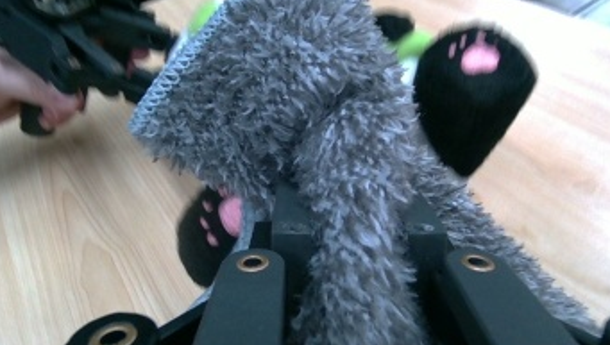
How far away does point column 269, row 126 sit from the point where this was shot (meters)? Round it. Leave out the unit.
0.10

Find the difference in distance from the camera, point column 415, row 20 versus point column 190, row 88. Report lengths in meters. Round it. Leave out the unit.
0.31

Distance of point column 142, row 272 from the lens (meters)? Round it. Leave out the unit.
0.25

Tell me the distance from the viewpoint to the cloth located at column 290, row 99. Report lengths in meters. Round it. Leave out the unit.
0.09

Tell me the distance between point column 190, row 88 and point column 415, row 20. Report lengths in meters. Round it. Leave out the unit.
0.37

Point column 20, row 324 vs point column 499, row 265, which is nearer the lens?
point column 499, row 265

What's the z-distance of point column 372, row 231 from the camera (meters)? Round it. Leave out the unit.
0.08

